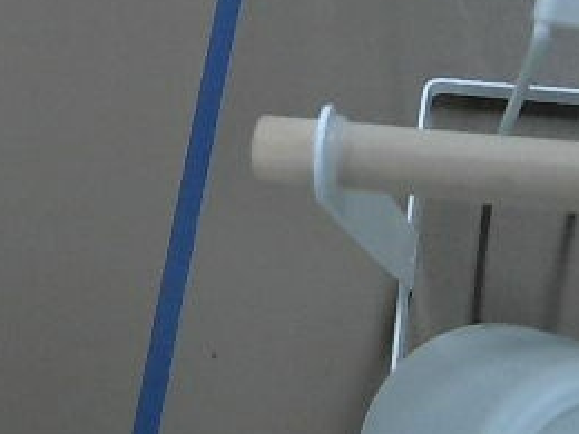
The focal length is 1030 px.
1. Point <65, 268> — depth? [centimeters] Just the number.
39.9
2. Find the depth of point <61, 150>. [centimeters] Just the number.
40.9
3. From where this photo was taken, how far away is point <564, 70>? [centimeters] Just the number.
36.9
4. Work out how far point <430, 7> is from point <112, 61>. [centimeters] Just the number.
12.9
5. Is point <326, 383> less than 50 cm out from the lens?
yes
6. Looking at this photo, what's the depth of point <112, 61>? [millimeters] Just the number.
411
